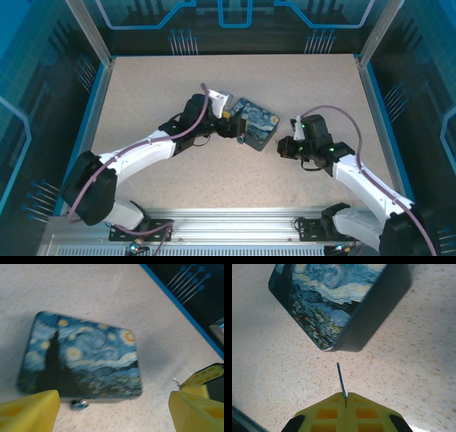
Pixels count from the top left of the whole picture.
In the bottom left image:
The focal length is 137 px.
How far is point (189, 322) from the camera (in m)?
0.546
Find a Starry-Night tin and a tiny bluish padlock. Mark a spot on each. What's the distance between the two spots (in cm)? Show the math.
Starry-Night tin: pixel (84, 358), depth ≈ 20.2 cm
Tiny bluish padlock: pixel (81, 404), depth ≈ 21.1 cm
Difference in the image plane ≈ 7.2 cm
Depth difference = 21.1 − 20.2 = 0.9 cm
Straight-line distance = √(difference in the image plane² + depth difference²) = √(7.2² + 0.9²) = 7.3 cm
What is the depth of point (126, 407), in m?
0.273
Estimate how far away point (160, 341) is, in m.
0.412
